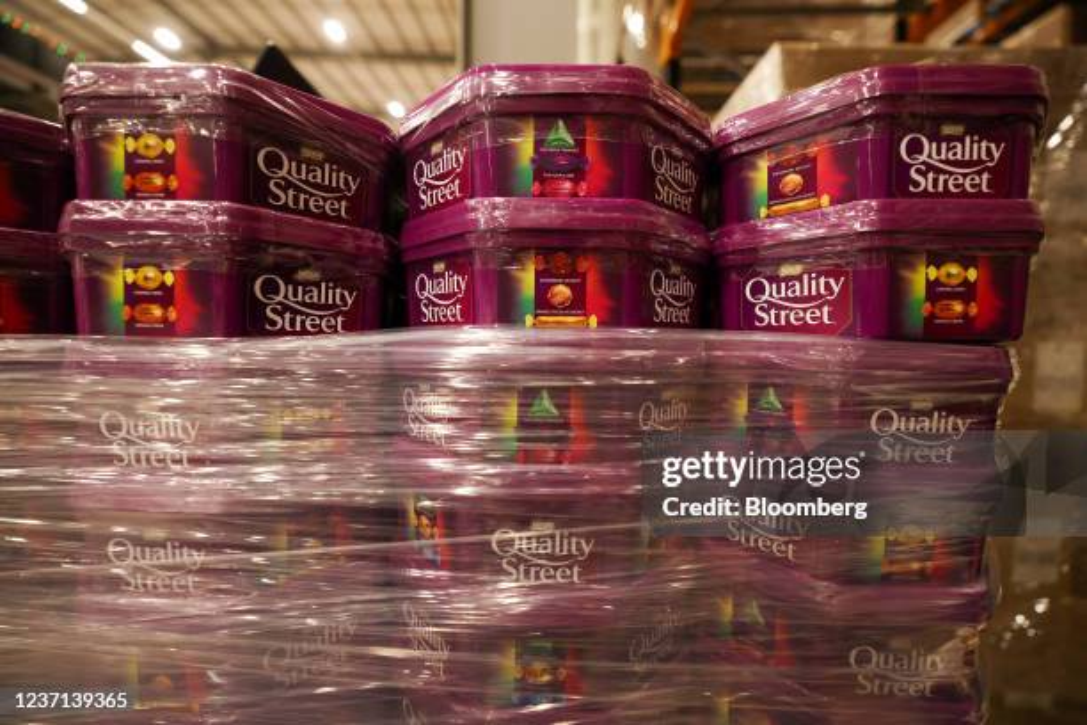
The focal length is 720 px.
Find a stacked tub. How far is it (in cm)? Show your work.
Pixel: (222, 207)
Edge pixels: (77, 164), (389, 253)
Size in the image = √((389 − 77)² + (253 − 164)²) = 324 px
True size ≈ 21.6 cm
Depth = focal length × true size / size in the image = 720 × 21.6 / 324 = 48.0 cm
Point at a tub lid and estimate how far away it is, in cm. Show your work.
Pixel: (217, 84)
Edge pixels: (68, 70), (388, 127)
Size in the image = √((388 − 68)² + (127 − 70)²) = 325 px
True size ≈ 21.4 cm
Depth = focal length × true size / size in the image = 720 × 21.4 / 325 = 47.4 cm
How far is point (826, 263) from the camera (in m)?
0.49
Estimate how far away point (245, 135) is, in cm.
48.0
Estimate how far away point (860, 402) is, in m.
0.46
